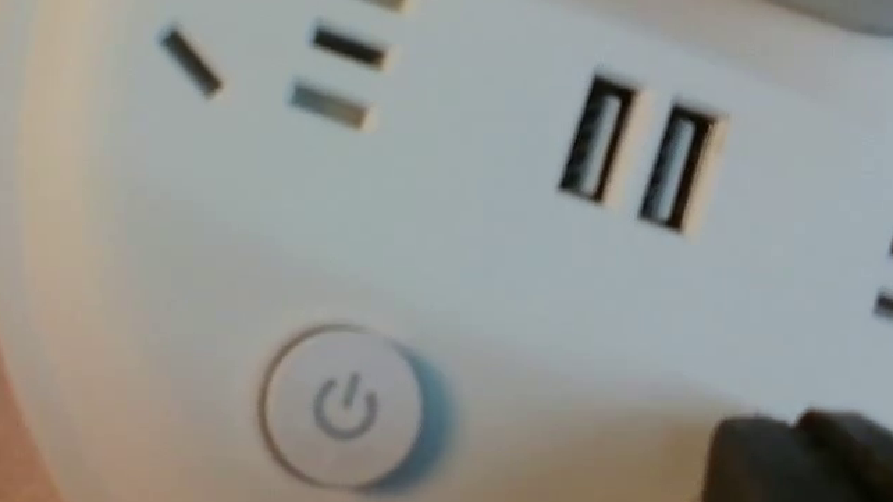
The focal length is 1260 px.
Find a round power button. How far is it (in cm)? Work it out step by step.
Position in the image: (345, 406)
Edge pixels: (336, 489), (348, 327)
Span in the image = √((348 − 336)² + (489 − 327)²) = 162 px
True span ≈ 1.5 cm
Distance from the camera = focal length × true span ÷ span in the image = 1260 × 1.5 ÷ 162 = 11.7 cm
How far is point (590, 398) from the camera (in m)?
0.119
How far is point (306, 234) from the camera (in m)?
0.118
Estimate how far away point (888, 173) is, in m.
0.125
